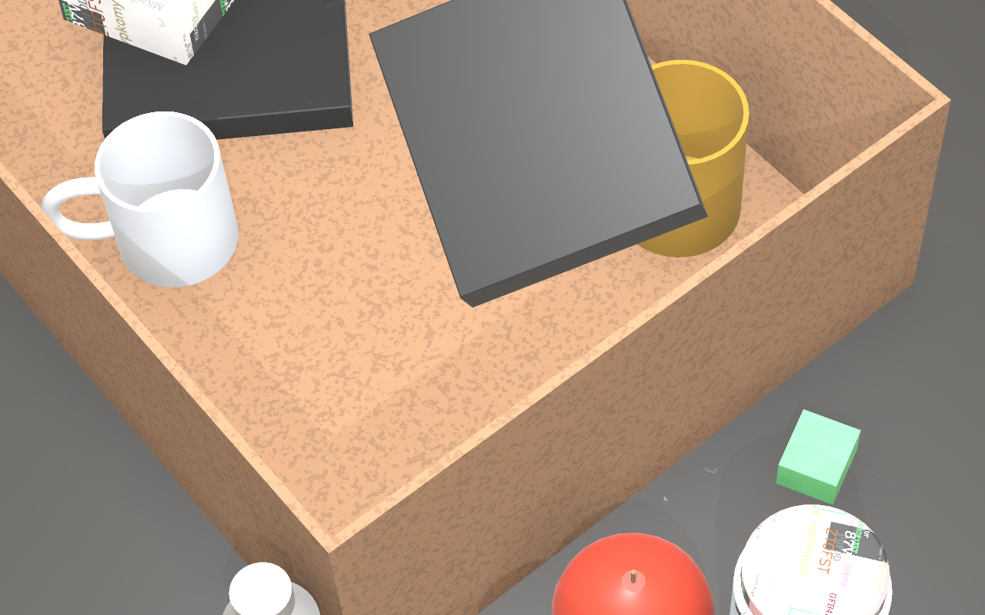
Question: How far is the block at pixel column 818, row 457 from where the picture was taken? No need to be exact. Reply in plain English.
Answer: Roughly 120 cm from the viewpoint.

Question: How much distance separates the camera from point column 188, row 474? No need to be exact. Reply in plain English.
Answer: Approximately 120 cm.

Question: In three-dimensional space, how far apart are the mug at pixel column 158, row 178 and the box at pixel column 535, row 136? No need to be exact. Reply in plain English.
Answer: Approximately 25 cm.

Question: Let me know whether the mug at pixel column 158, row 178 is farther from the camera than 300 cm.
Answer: Nope.

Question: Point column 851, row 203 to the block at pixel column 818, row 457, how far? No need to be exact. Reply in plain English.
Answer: Looks like 15 cm.

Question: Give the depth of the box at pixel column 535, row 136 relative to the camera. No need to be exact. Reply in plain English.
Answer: Around 121 cm.

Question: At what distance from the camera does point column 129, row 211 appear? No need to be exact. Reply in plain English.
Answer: Around 124 cm.

